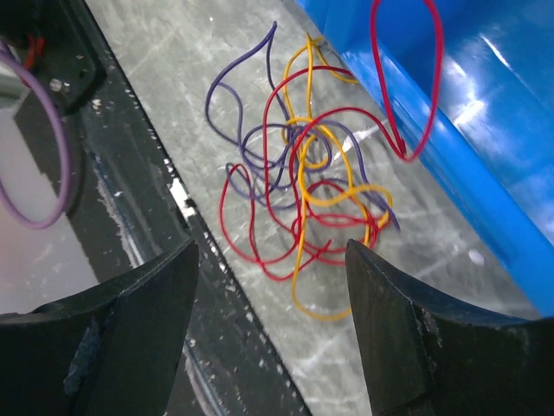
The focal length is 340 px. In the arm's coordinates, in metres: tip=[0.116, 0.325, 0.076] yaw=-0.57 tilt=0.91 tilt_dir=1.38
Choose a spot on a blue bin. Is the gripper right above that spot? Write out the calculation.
Blue bin: pixel (489, 151)
Spot straight below the gripper: (319, 233)
Gap right in the picture ≈ 0.087 m
Gap up in the picture ≈ 0.045 m
Picture right, in the arm's axes = (cos(yaw), sin(yaw)) = (cos(-0.57), sin(-0.57)) = (0.842, -0.540)
Picture up, in the arm's axes = (-sin(yaw), cos(yaw)) = (0.540, 0.842)
Move = gap right · picture right + gap up · picture up = 0.087 · (0.842, -0.540) + 0.045 · (0.540, 0.842) = (0.098, -0.009) m
New position = tip + move = (0.116, 0.325) + (0.098, -0.009) = (0.214, 0.316) m
Length of the move = √(0.098² + (-0.009)²) = 0.098 m
Lined up (within 0.02 m)? 0.098 ≥ 0.02, so no
